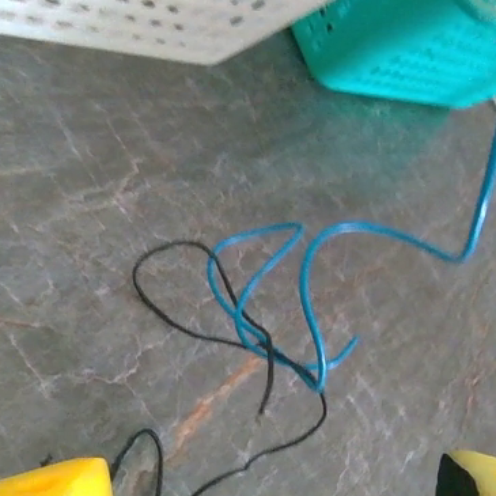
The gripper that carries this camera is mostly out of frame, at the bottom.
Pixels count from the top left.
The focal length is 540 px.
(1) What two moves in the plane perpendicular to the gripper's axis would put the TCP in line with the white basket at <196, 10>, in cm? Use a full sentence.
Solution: The gripper should go 3.0 centimeters to the left and 7.8 centimeters up.
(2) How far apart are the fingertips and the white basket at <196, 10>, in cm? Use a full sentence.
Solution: The separation between the fingertips and the white basket at <196, 10> measures 17.8 centimeters.
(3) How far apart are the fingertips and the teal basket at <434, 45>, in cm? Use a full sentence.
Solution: The separation between the fingertips and the teal basket at <434, 45> measures 26.6 centimeters.
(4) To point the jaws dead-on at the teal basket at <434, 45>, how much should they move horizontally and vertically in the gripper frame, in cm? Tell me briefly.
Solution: Shift 8.5 centimeters to the right and 6.3 centimeters up.
